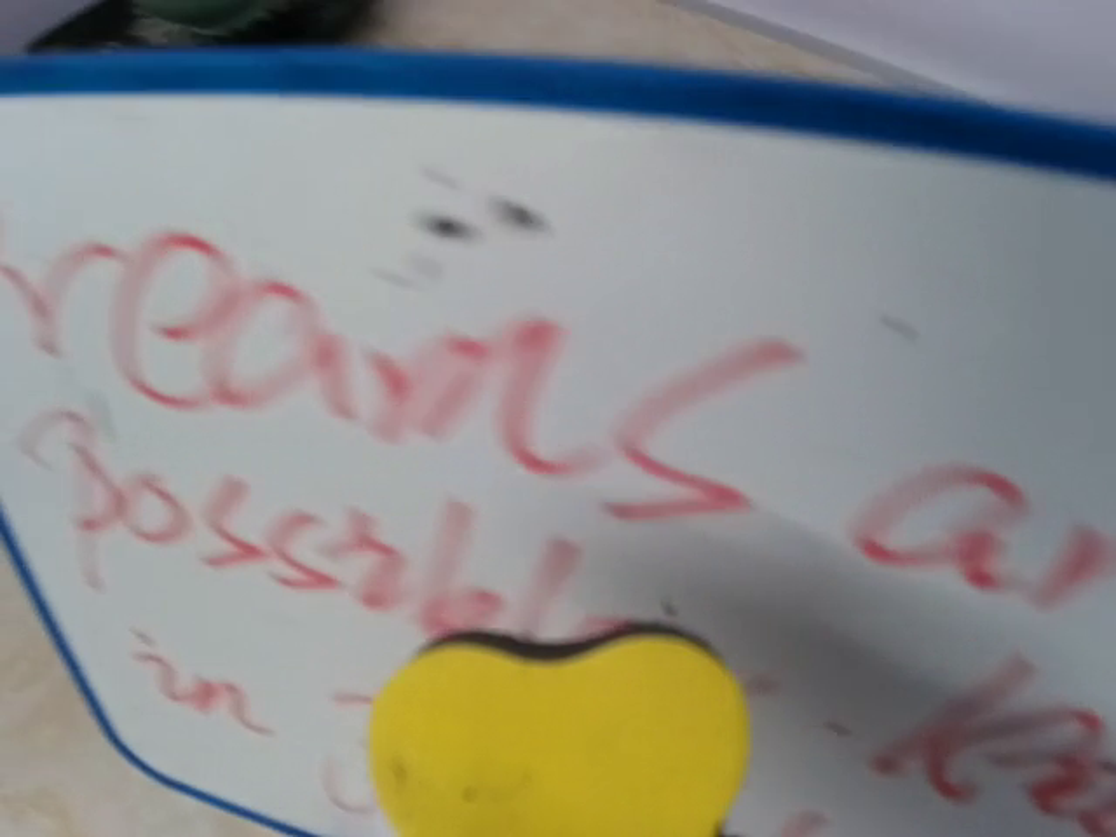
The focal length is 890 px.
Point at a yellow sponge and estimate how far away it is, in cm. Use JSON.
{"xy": [558, 733], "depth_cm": 7.9}
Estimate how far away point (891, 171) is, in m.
0.087
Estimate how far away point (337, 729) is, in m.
0.191
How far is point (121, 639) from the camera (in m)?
0.204
